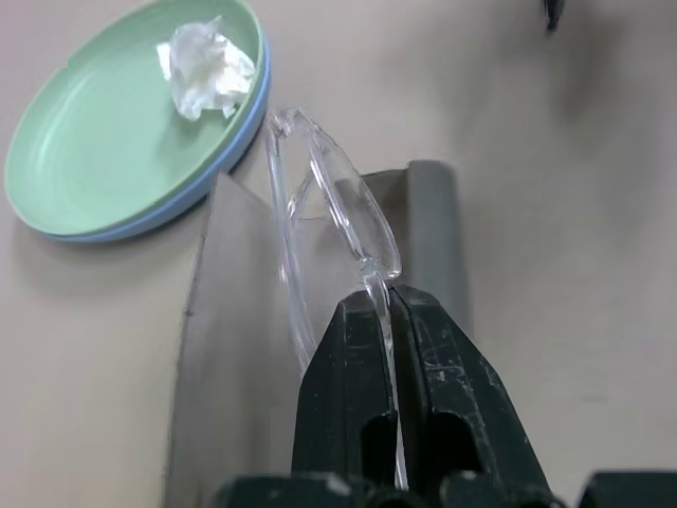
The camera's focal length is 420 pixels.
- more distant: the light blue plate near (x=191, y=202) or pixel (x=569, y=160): light blue plate near (x=191, y=202)
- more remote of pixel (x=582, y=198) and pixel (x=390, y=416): pixel (x=582, y=198)
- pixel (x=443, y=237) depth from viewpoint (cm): 15.6
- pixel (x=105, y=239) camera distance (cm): 23.9
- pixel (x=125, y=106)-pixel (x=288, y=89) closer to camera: pixel (x=288, y=89)
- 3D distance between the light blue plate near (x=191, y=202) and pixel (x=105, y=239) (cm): 5.6
